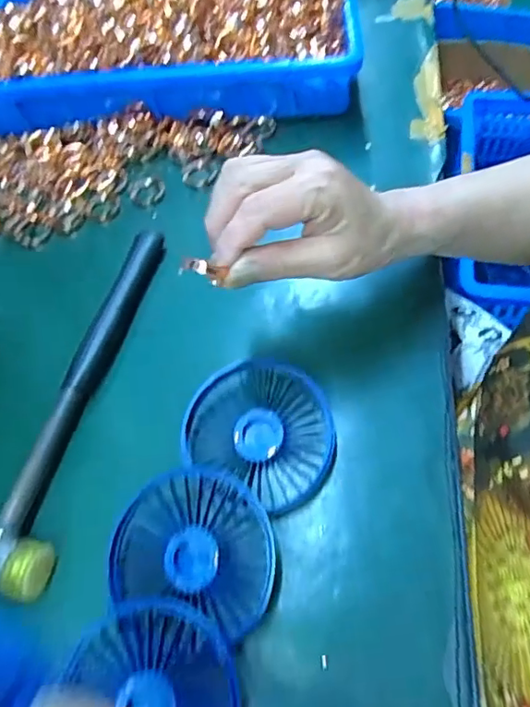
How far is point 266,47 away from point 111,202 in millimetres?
184

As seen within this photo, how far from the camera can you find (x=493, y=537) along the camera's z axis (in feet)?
0.829

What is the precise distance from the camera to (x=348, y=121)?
0.466 metres

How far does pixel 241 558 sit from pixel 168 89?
0.359 meters

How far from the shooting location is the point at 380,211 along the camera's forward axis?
0.292 m

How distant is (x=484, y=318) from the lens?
0.562 metres

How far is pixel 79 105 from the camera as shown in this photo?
459mm

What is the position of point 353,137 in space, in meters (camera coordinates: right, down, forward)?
(0.079, -0.193, 0.460)

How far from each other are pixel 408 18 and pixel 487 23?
77.8cm

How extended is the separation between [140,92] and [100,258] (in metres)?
0.150

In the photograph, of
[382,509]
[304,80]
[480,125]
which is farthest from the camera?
[480,125]

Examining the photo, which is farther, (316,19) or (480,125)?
(480,125)

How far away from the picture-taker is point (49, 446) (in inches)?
13.56

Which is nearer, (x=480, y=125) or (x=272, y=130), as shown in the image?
(x=272, y=130)

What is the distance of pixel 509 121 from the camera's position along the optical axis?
95.8 centimetres

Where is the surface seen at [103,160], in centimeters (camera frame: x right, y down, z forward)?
(-13.8, -16.6, 45.7)

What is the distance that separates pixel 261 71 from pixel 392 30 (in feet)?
0.658

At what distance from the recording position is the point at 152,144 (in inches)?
18.26

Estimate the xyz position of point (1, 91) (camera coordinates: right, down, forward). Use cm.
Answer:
(-22.0, -21.9, 44.2)

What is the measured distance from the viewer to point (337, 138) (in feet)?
1.518

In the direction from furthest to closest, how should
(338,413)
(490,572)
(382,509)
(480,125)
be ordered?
(480,125) → (338,413) → (382,509) → (490,572)

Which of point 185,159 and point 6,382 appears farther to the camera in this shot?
point 185,159

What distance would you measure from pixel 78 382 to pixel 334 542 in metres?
0.186
